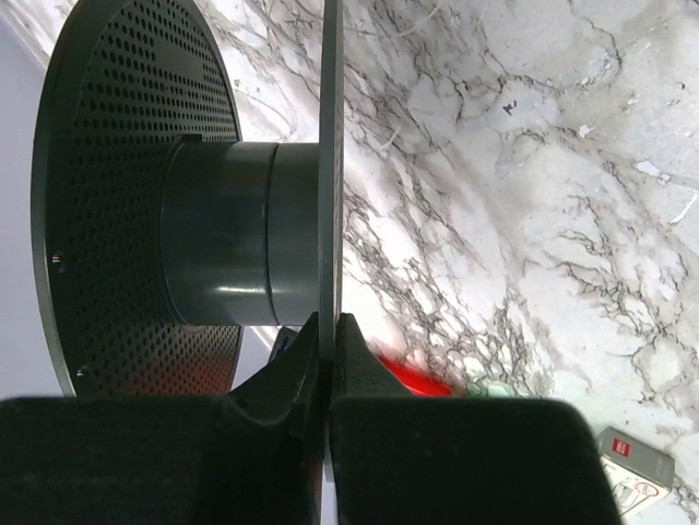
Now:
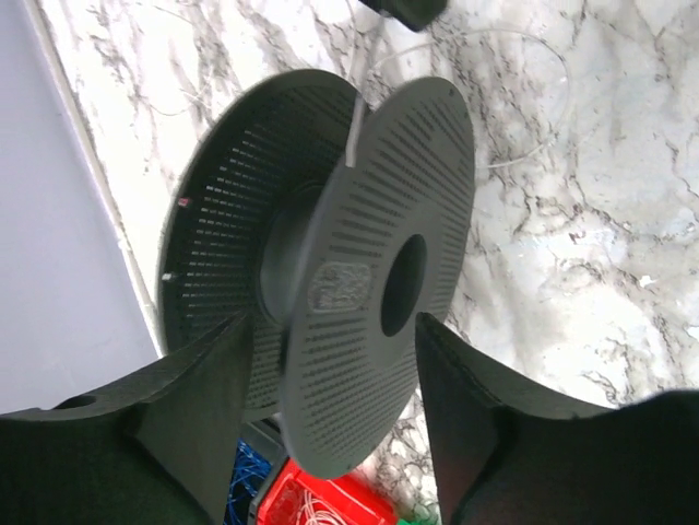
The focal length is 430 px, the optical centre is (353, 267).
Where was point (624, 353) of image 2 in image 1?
[588, 205]
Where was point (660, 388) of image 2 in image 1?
[630, 229]
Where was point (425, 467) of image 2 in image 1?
[462, 350]
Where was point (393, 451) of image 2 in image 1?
[433, 343]
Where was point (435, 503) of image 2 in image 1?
[480, 378]
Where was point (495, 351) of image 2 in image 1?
[481, 234]
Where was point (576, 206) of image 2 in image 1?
[499, 78]
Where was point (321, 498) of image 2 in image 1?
hidden
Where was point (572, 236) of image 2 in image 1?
[506, 109]
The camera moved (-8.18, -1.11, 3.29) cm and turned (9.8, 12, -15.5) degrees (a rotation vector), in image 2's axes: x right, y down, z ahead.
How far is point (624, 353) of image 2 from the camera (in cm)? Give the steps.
In image 1: (588, 205)
Lens distortion: small
Corrected for the turn = (588, 205) rotated by (-9.8, -12, 15.5) degrees = (480, 328)
Disparity in x = 480 - 624 = -144 px
Pixels from centre = 480 - 353 = 127 px
Depth = (focal length * move right - pixels from centre * move ahead) / disparity = (430 * (-8.18) - 127 * 3.29) / (-144) = (-3517.4 - 417.83) / (-144) = -3935.23 / (-144) = 27.3 cm
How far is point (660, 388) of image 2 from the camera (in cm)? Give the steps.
In image 1: (630, 229)
Lens distortion: small
Corrected for the turn = (630, 229) rotated by (-9.8, -12, 15.5) degrees = (510, 360)
Disparity in x = 510 - 660 = -150 px
Pixels from centre = 510 - 353 = 157 px
Depth = (focal length * move right - pixels from centre * move ahead) / disparity = (430 * (-8.18) - 157 * 3.29) / (-150) = (-3517.4 - 516.53) / (-150) = -4033.93 / (-150) = 26.9 cm
